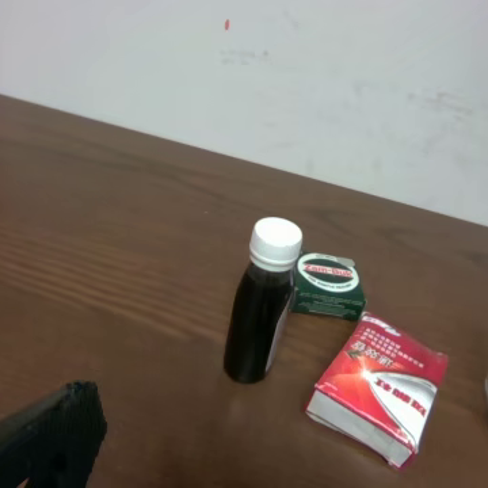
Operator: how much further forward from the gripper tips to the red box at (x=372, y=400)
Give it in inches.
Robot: 5.1
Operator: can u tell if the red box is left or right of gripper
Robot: right
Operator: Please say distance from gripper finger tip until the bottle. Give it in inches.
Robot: 6.8
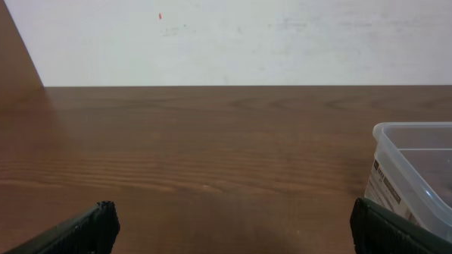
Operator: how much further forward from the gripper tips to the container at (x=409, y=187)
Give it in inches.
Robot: 3.4
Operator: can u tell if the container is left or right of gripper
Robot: right
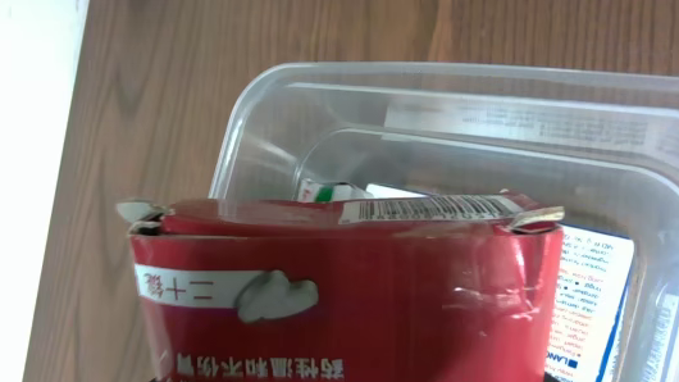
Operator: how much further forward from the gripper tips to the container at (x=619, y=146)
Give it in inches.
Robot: 3.6
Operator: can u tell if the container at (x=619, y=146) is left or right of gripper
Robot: right
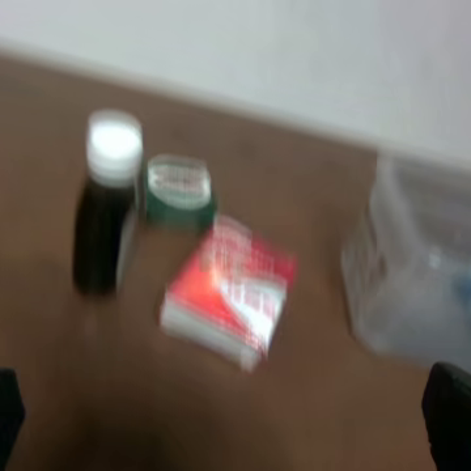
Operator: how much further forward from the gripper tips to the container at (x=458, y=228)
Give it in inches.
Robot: 9.0
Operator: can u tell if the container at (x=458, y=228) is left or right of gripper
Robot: right
